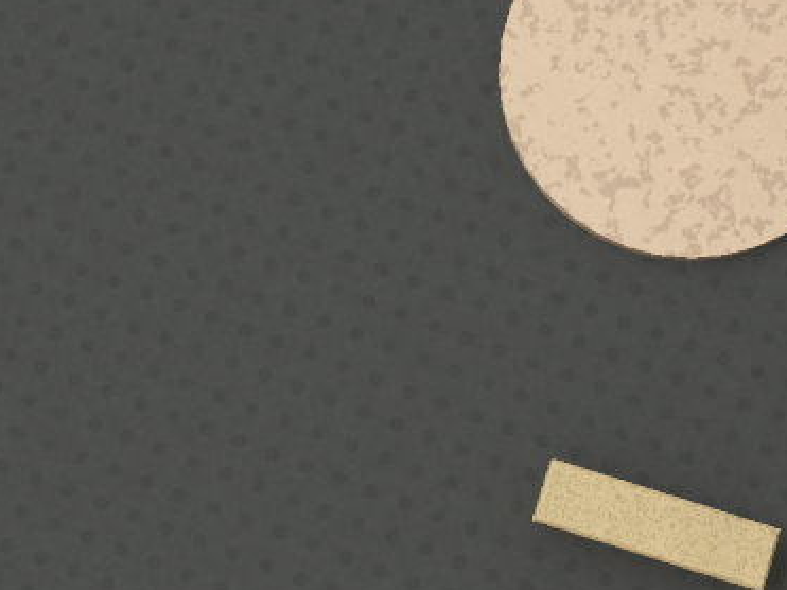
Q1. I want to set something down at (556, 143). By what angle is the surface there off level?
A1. approx. 0°

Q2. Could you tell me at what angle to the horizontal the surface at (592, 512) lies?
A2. approx. 0°

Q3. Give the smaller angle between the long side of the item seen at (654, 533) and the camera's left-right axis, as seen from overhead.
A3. approx. 18°

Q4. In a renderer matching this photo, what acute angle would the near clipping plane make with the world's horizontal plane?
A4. approx. 10°

